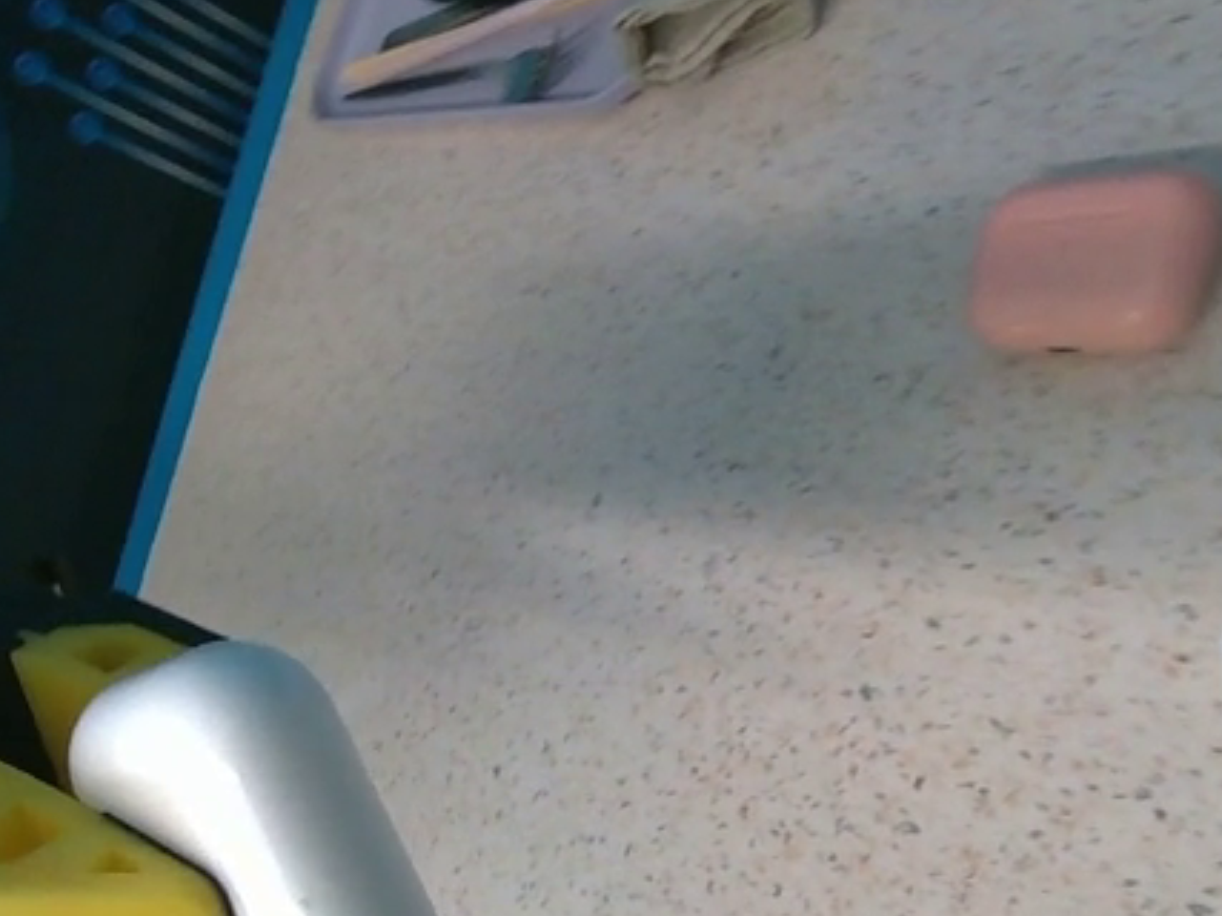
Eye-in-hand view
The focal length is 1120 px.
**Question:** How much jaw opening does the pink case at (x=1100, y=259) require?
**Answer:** 56 mm

